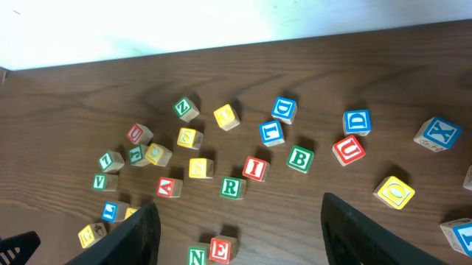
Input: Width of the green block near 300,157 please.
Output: about 0.030 m
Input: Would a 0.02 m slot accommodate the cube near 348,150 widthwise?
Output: no
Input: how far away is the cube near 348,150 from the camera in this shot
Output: about 0.316 m
